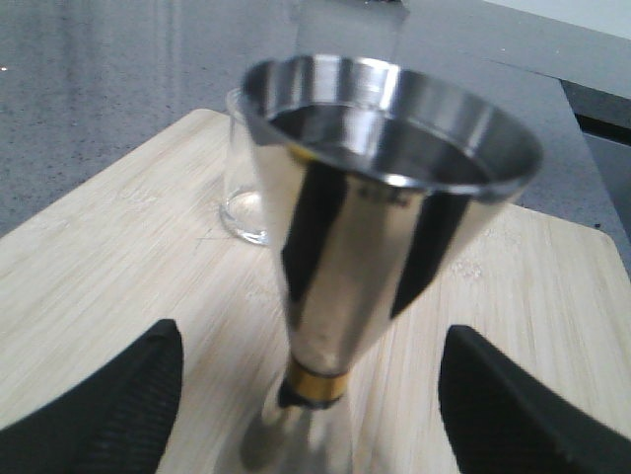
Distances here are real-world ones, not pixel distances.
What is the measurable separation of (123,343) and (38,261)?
5.4 cm

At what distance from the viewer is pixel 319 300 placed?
8.6 centimetres

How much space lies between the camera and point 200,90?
0.407 meters

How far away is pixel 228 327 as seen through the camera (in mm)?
184

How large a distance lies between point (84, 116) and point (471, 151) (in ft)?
0.991

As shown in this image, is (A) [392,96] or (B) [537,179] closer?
(A) [392,96]

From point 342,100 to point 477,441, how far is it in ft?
0.242

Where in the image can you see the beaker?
(247, 178)

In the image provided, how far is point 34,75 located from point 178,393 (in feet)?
1.137

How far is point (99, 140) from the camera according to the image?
12.15 inches

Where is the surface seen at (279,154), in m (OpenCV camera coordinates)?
(-0.005, -0.009, 0.070)

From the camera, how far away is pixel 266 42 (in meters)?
0.556

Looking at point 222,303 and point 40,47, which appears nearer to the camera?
point 222,303

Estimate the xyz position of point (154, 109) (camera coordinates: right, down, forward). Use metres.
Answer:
(-0.120, -0.080, 0.362)

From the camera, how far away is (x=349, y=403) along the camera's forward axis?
0.550 ft

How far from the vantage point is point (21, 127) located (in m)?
0.303

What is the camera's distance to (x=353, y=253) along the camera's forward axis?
75 mm

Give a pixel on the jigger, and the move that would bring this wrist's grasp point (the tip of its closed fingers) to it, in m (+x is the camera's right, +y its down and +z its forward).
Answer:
[370,222], offset (0.008, -0.032, -0.046)

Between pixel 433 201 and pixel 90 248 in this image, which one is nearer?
pixel 433 201
